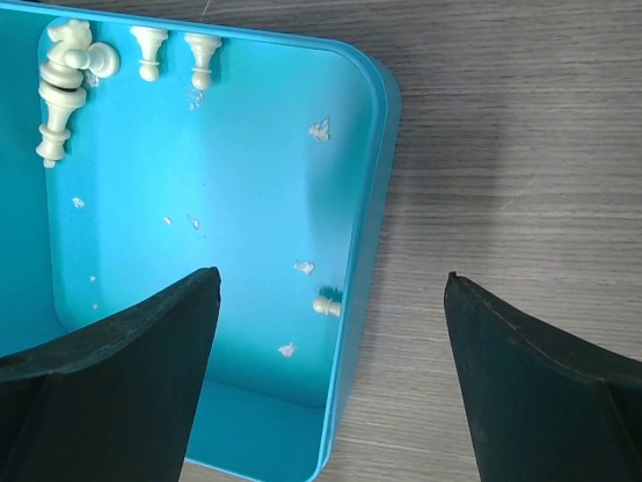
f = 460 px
- Depth estimate for the spot at pixel 9,2, please. Measure in mm. A rough figure will do.
= 162
- The spot at pixel 289,454 is how far from the camera in mm? A rough figure will do.
= 217
- Give me the depth of the spot at pixel 480,109. Measure in mm. A rough figure will do.
= 186
